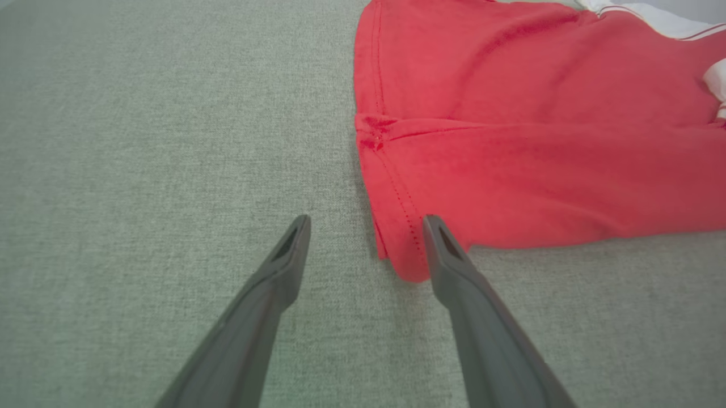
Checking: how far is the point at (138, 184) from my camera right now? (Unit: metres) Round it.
0.13 metres
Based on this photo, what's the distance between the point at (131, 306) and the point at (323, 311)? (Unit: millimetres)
81 millimetres
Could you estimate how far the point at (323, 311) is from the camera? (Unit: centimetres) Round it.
12 centimetres
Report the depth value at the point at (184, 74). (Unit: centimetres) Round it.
17 centimetres
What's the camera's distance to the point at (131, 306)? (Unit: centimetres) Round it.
11 centimetres
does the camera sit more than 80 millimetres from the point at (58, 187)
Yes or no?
yes
